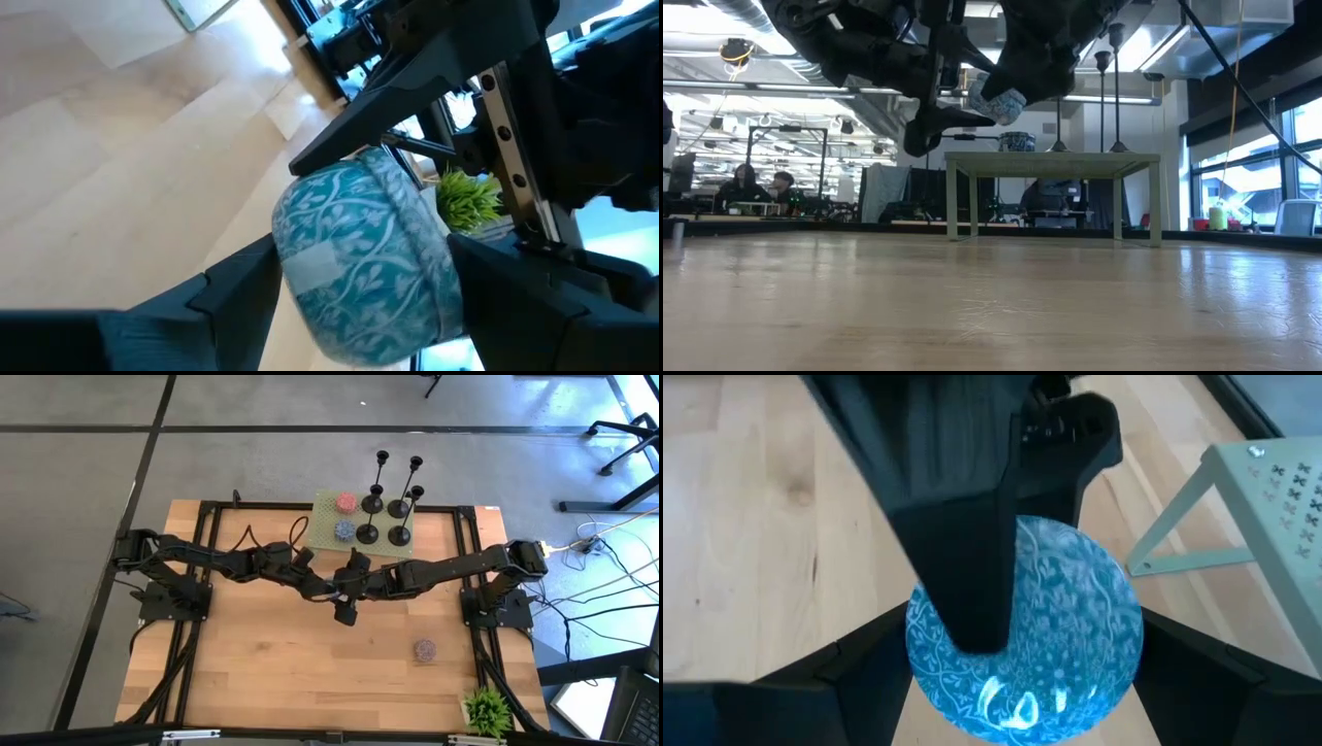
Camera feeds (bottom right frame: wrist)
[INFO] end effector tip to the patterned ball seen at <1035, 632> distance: 2.5cm.
